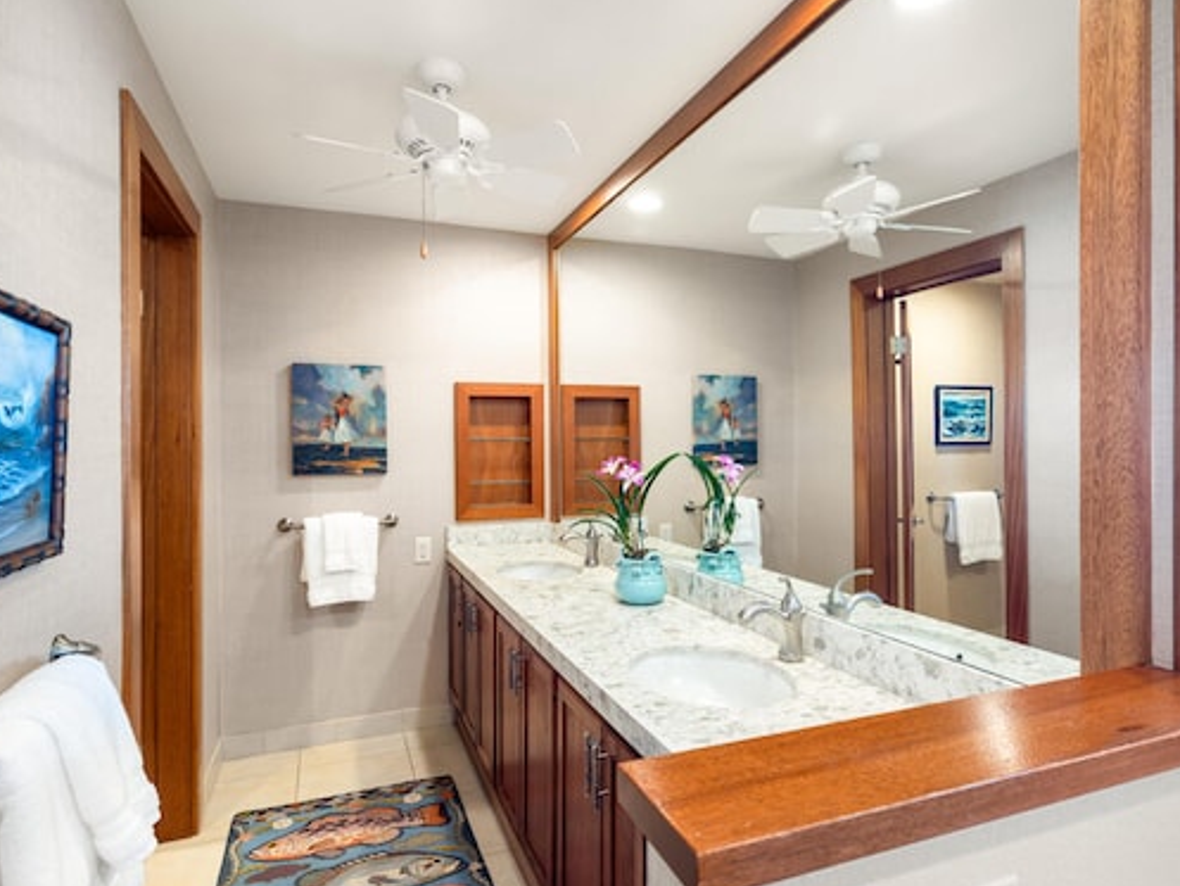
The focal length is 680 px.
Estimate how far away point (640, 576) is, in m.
2.246
